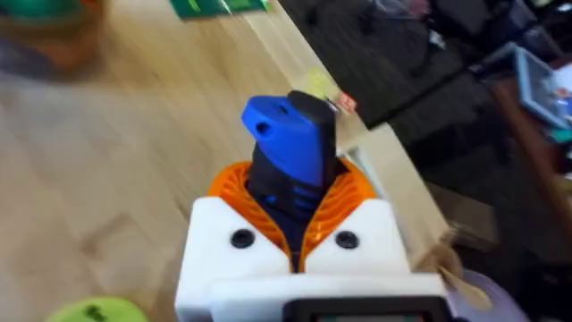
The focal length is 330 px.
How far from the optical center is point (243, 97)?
486 mm

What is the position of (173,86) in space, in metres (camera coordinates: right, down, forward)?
(-0.154, -0.094, 0.436)

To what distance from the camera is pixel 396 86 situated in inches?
96.88

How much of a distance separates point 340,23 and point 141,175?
7.885 ft

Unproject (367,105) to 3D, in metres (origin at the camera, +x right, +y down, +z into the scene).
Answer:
(0.525, -0.346, 2.200)

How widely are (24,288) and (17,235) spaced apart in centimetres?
4.5

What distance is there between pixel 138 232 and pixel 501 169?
3010 millimetres

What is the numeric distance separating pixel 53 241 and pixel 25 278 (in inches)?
1.29

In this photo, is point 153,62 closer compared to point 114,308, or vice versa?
point 114,308

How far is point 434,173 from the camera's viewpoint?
217.7cm

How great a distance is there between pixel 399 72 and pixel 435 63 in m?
0.536

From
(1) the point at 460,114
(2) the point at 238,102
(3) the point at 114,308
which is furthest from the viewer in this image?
(1) the point at 460,114

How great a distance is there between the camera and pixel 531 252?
2.349 meters

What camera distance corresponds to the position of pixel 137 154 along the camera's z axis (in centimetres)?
36.5

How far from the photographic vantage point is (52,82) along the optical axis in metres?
0.357

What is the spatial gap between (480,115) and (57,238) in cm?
330.3

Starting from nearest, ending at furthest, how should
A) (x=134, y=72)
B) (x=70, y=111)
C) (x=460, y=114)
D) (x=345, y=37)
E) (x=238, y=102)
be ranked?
(x=70, y=111) < (x=134, y=72) < (x=238, y=102) < (x=345, y=37) < (x=460, y=114)

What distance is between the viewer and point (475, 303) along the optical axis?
16.47 inches

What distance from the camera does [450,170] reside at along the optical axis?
2.287 meters

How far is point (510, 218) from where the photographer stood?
7.877 ft

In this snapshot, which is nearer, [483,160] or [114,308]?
[114,308]

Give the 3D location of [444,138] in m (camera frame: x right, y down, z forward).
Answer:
(1.161, -0.138, 2.454)

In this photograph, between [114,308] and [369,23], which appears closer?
[114,308]
